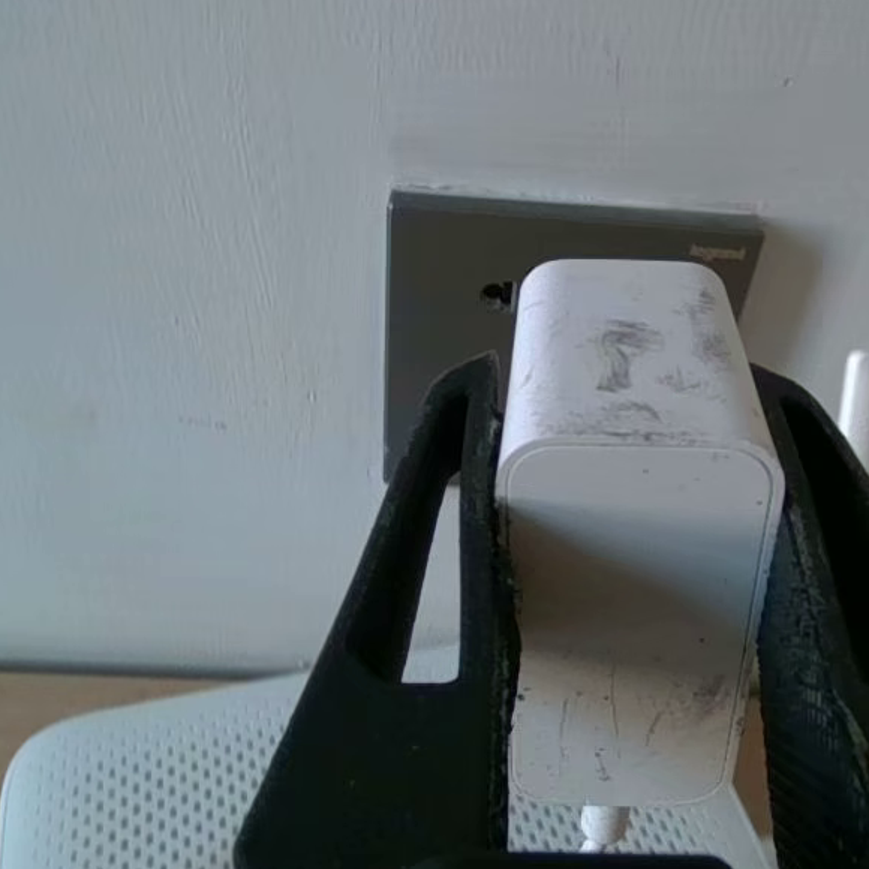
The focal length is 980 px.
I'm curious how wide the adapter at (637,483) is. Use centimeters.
2.7 cm

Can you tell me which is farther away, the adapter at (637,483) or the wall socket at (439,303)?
the wall socket

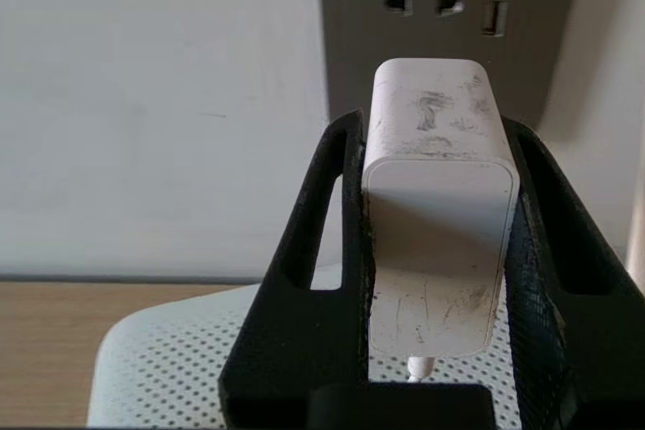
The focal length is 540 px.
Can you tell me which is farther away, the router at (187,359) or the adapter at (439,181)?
the router

